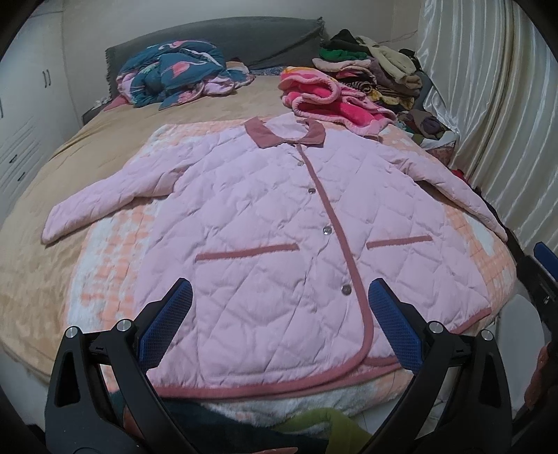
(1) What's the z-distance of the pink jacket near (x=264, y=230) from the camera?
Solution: 31.9 cm
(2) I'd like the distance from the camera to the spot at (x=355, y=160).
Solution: 49.1 cm
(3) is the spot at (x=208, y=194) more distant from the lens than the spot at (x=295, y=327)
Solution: yep
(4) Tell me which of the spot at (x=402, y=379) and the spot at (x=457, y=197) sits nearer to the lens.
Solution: the spot at (x=402, y=379)
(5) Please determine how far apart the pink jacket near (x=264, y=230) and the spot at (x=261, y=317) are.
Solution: 13.1 cm
